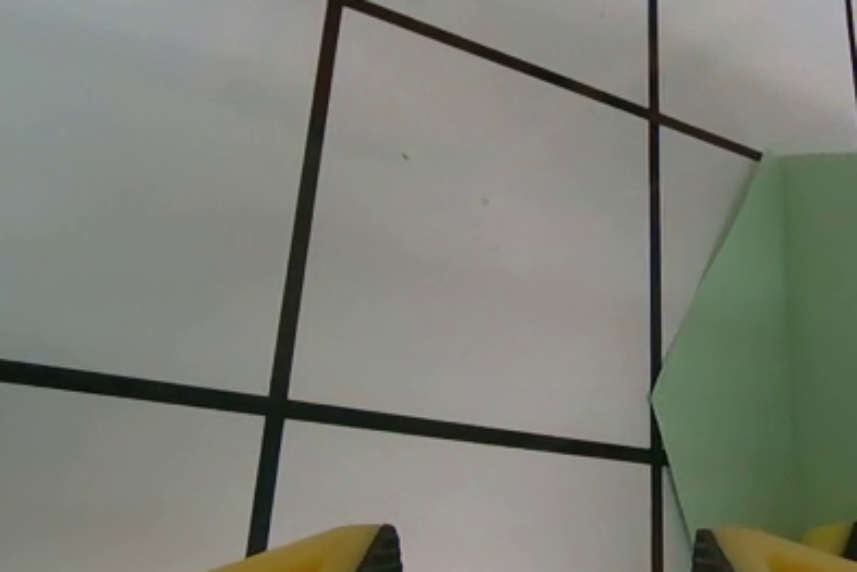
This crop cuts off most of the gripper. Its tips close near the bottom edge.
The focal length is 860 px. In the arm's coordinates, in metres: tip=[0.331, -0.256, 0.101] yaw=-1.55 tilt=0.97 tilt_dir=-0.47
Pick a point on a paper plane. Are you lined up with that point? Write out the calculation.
Paper plane: pixel (845, 346)
Going straight down, the gripper lands at: (273, 567)
Error right in the image: about 0.161 m
Error up in the image: about 0.063 m
Image right, in the arm's axes = (cos(yaw), sin(yaw)) = (cos(-1.55), sin(-1.55)) = (0.021, -1.000)
Image up, in the arm's axes = (-sin(yaw), cos(yaw)) = (1.000, 0.021)
Move = error right * image right + error up * image up = 0.161 * (0.021, -1.000) + 0.063 * (1.000, 0.021) = (0.066, -0.160) m
Goal = tip + move = (0.331, -0.256) + (0.066, -0.160) = (0.397, -0.416) m
Length of the move = sqrt(0.066^2 + (-0.160)^2) = 0.173 m
Lined up (within 0.02 m)? 0.173 >= 0.02, so no
